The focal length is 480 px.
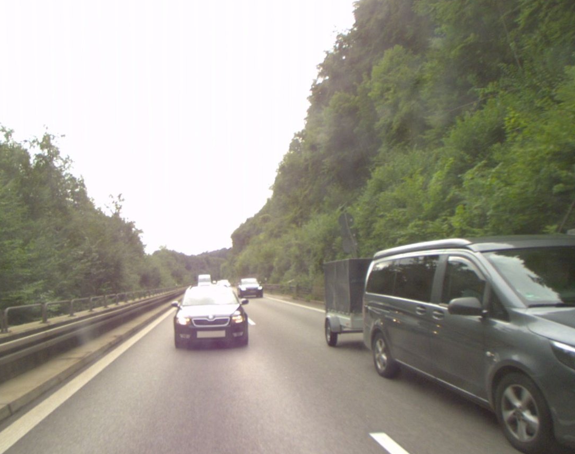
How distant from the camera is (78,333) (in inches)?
408

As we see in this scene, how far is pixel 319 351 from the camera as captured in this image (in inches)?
420

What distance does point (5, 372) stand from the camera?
618 centimetres

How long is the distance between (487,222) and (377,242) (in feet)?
26.9

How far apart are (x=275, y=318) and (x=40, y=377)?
12572 mm

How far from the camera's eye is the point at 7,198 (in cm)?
2495

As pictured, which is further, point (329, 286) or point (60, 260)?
point (60, 260)

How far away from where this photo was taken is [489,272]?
7.48 metres

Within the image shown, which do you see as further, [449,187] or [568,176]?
[449,187]

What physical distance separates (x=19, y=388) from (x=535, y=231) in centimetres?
1229

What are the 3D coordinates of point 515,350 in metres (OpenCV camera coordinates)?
(2.41, 1.38, 5.65)

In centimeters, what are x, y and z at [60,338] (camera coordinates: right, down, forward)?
(-463, 225, 891)

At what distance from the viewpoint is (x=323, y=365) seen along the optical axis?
9.18 metres

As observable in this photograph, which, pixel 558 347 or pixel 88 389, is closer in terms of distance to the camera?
pixel 558 347

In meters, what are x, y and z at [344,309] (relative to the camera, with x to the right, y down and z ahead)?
(0.97, 1.54, 9.05)

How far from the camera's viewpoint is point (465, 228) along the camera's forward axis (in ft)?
48.4

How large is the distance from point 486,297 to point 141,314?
16.3 m

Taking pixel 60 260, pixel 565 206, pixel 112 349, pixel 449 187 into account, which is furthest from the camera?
pixel 60 260

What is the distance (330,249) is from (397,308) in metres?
23.5

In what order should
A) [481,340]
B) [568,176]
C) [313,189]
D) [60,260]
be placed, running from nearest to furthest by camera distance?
[481,340]
[568,176]
[60,260]
[313,189]

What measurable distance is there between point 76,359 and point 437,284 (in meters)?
7.18

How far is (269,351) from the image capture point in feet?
35.8

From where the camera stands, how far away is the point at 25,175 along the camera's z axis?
3557cm
